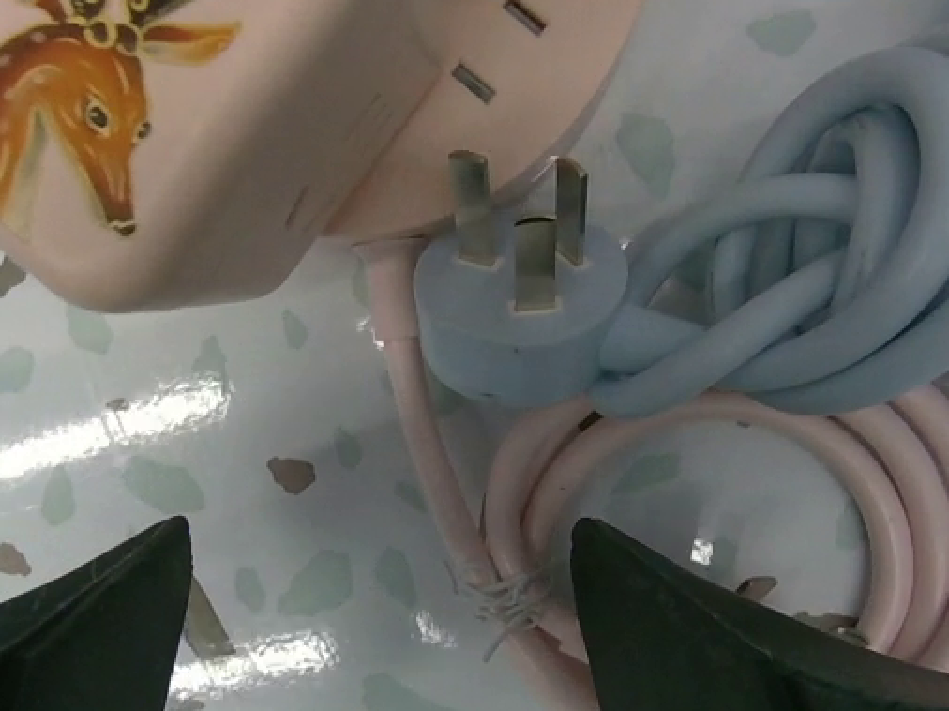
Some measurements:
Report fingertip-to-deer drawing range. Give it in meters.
0.099 metres, roughly.
